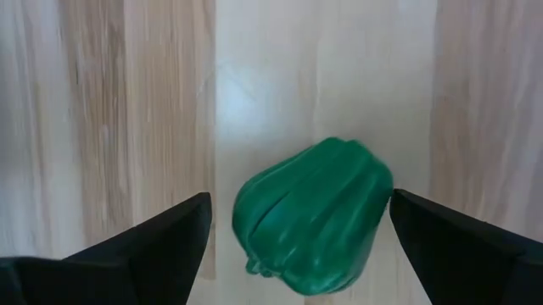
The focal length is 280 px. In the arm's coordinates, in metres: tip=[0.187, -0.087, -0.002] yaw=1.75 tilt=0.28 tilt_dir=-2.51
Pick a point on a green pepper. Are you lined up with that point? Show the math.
Green pepper: at (312, 217)
Where the gripper would land: (299, 203)
Offset right in the image ≈ 0.004 m
Offset up in the image ≈ 0.001 m
Image right, in the arm's axes = (cos(yaw), sin(yaw)) = (cos(1.75), sin(1.75)) = (-0.178, 0.984)
Image up, in the arm's axes = (-sin(yaw), cos(yaw)) = (-0.984, -0.178)
Move = offset right × image right + offset up × image up = 0.004 × (-0.178, 0.984) + 0.001 × (-0.984, -0.178) = (-0.002, 0.004) m
Goal = tip + move = (0.187, -0.087) + (-0.002, 0.004) = (0.185, -0.083) m
Length of the move = √((-0.002)² + 0.004²) = 0.004 m
Lined up (within 0.02 m)? 0.004 < 0.02, so yes
